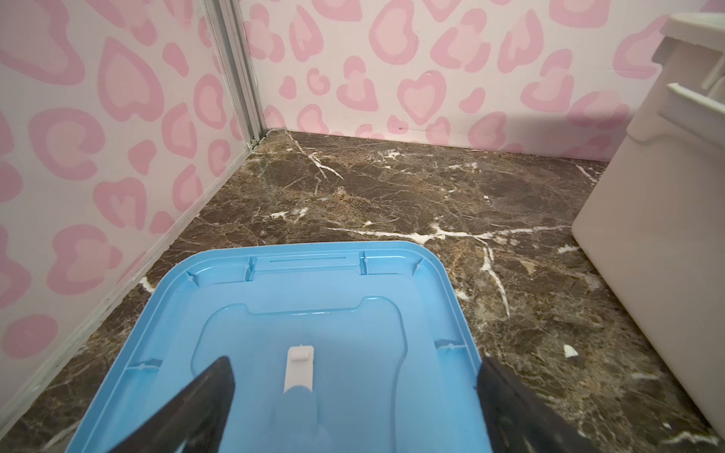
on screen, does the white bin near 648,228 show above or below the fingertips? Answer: above
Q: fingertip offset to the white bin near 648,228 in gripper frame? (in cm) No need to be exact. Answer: right by 22 / up by 0 / forward by 10
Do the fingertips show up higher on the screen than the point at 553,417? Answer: yes
